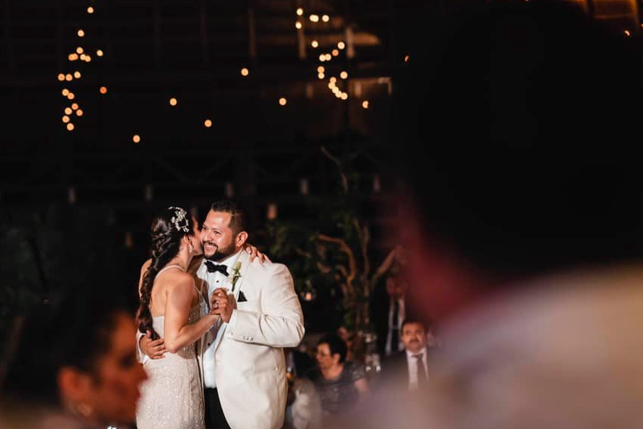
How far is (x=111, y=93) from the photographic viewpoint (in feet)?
26.7

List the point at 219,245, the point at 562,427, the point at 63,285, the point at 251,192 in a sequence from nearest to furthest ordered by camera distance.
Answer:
the point at 562,427, the point at 219,245, the point at 63,285, the point at 251,192

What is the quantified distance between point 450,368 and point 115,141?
22.9 feet

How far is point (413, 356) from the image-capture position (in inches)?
164

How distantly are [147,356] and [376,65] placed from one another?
5689mm

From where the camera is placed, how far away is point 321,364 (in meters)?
4.25

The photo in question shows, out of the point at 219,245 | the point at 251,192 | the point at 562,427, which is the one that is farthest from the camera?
the point at 251,192

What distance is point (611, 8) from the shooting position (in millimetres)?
1499

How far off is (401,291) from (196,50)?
3.66 m

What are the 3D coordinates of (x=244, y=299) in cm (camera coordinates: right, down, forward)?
(-25, 28, 278)

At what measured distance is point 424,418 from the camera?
1842mm

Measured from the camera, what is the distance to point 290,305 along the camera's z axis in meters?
2.78

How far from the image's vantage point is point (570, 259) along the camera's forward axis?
141cm

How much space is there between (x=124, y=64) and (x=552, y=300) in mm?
7386

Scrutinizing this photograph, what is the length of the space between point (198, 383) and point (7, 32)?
6.59 metres

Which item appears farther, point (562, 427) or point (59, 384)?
point (59, 384)

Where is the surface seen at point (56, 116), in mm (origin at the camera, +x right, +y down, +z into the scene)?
(-2548, -939, 8067)

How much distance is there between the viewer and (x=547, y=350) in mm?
1400

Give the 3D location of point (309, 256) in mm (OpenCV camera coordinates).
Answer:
(-85, 304, 6075)

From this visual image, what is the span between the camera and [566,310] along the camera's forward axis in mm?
1434

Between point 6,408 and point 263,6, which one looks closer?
point 6,408

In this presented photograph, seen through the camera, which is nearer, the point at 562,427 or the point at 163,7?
the point at 562,427

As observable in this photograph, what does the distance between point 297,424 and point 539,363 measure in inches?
106
